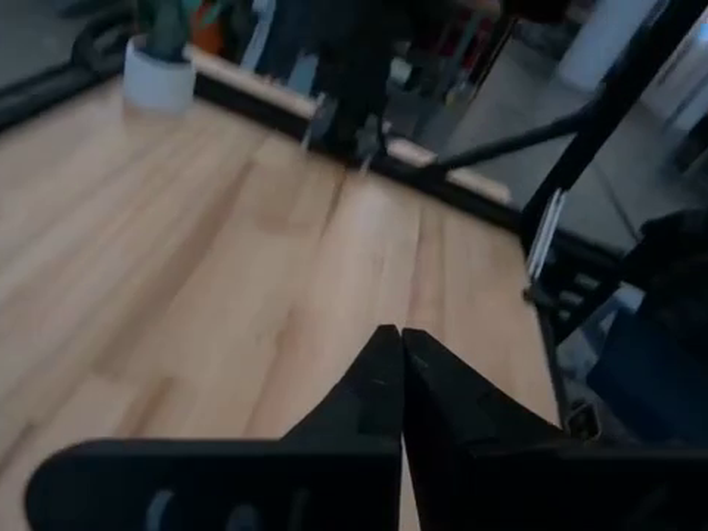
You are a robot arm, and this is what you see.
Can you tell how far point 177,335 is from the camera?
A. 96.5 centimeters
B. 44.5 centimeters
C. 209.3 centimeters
B
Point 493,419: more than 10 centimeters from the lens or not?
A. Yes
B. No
B
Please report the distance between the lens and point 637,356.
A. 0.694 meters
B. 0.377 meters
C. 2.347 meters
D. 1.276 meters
D
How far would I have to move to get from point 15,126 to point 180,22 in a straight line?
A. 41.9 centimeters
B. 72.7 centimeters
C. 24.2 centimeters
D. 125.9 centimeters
C
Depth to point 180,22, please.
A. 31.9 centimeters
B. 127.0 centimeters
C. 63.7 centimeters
C
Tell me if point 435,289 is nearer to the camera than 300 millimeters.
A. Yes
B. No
B
